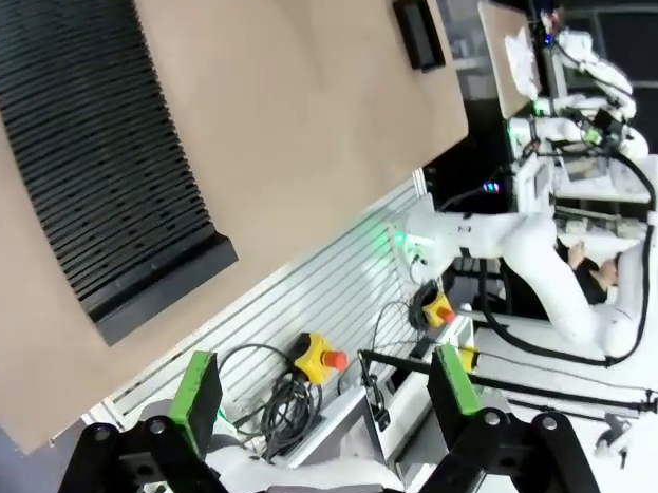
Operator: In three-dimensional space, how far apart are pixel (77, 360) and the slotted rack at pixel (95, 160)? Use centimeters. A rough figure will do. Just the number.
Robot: 21
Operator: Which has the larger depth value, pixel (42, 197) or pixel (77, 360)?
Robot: pixel (77, 360)
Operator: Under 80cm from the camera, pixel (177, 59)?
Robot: yes
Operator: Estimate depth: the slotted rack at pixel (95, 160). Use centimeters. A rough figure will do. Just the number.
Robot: 33
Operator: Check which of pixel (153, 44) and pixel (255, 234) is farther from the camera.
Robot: pixel (255, 234)
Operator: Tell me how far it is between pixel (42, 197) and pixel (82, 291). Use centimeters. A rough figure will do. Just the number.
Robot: 10
